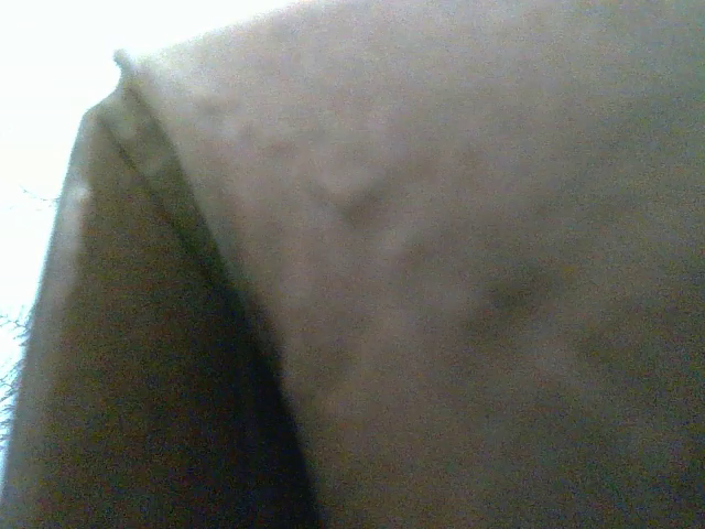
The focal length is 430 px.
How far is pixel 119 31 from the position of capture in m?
0.28

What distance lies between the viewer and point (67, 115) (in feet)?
0.80

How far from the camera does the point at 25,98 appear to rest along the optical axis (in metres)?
0.26

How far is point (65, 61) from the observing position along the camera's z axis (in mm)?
270

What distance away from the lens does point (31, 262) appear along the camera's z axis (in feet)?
0.64

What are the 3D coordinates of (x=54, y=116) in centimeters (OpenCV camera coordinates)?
(-17.4, -8.6, 24.5)

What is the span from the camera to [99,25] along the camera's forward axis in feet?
0.94

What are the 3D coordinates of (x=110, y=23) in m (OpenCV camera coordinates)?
(-0.166, -0.163, 0.287)

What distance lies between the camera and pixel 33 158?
0.754 ft

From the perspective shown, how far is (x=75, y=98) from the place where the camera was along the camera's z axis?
25.1cm

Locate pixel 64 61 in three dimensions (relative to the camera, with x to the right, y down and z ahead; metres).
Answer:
(-0.186, -0.130, 0.270)

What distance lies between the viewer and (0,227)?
208 mm
